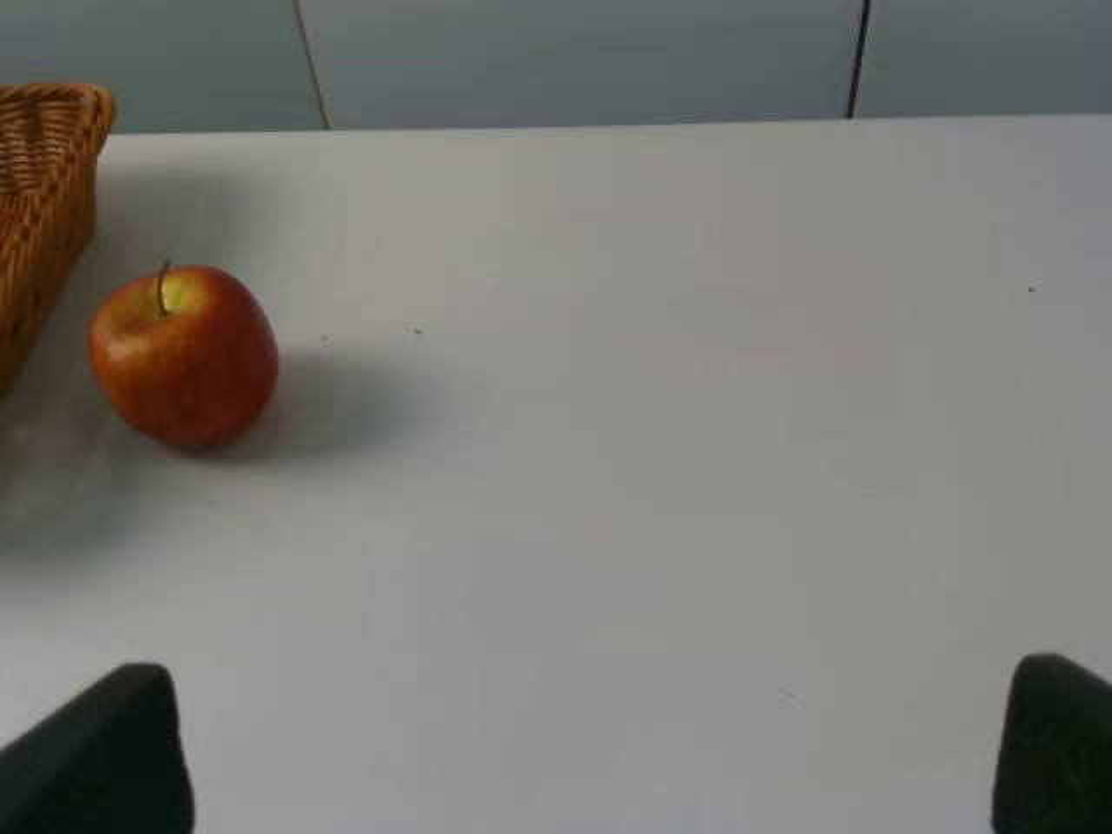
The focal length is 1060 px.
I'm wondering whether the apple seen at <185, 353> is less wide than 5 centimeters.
No.
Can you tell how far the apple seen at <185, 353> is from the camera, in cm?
47.1 centimeters.
